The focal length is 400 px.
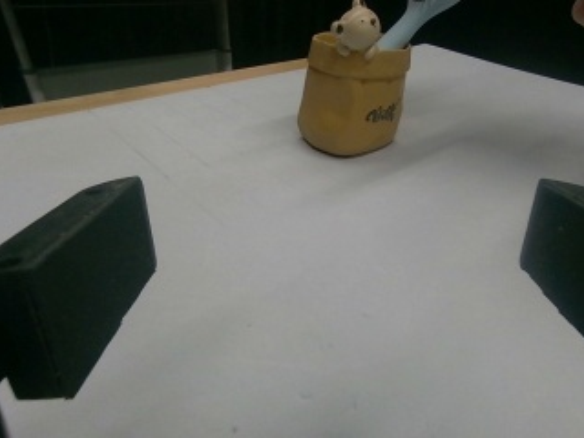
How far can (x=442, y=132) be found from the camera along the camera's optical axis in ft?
1.16

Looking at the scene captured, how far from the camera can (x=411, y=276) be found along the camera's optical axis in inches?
7.88

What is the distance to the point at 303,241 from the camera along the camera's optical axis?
0.725 feet

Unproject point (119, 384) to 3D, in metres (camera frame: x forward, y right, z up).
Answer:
(0.150, -0.063, -0.061)

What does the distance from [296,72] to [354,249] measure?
337 mm

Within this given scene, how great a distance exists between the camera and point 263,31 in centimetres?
190.8

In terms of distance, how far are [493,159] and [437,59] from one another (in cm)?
32.2

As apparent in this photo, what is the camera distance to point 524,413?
0.463 feet

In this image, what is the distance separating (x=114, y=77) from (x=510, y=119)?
1597mm

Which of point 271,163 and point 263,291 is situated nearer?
point 263,291

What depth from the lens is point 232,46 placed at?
1785 millimetres

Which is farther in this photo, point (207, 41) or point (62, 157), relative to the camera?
point (207, 41)

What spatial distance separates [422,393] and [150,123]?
0.30 meters

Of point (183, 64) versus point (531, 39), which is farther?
point (183, 64)

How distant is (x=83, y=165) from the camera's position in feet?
0.93

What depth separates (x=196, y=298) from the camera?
185mm

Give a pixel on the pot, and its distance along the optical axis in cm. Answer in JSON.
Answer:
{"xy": [351, 104], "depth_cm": 27.9}

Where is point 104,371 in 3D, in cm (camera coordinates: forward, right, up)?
(15.4, -7.1, -5.8)
